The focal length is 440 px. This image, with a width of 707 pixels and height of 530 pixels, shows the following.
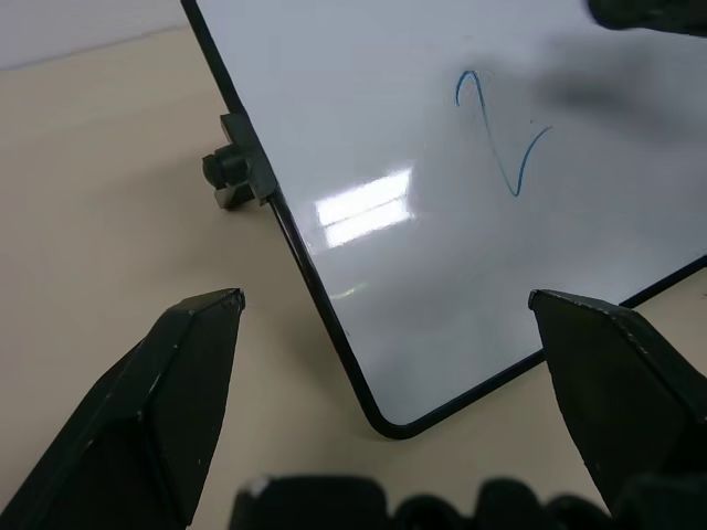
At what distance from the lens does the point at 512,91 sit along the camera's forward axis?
0.604 feet

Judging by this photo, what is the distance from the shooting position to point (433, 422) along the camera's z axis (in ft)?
0.536

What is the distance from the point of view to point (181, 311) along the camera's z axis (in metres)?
0.079

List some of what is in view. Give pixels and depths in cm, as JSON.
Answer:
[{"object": "drawings", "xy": [483, 104], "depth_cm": 18.1}]

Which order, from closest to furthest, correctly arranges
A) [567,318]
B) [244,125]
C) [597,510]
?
[597,510], [567,318], [244,125]

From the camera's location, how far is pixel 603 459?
7.6 cm

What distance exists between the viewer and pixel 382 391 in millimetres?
160

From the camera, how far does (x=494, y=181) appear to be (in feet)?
0.590

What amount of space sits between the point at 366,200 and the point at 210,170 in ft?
0.193

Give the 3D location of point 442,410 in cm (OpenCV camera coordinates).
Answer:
(3.3, 5.4, 16.4)

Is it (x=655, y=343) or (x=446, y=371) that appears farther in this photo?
(x=446, y=371)

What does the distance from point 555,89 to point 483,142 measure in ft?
0.142

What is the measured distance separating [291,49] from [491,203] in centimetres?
10.0

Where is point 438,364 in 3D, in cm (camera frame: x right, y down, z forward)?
(3.2, 3.7, 16.6)

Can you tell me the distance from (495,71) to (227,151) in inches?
4.63

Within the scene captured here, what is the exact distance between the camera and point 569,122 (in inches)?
7.39

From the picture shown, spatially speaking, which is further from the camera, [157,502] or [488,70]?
[488,70]

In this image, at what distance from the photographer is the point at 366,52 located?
172 mm
